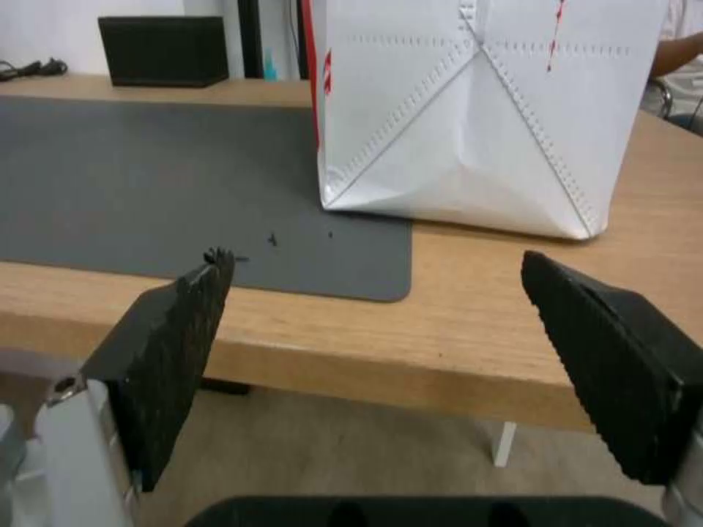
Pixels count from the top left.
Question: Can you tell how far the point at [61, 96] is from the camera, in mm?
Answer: 609

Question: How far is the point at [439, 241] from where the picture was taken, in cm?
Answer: 26.7

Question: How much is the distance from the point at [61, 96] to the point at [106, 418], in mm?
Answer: 745

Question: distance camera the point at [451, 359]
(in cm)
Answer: 18.7

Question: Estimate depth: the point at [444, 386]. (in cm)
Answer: 18.8

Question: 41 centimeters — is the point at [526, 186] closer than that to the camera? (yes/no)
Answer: yes

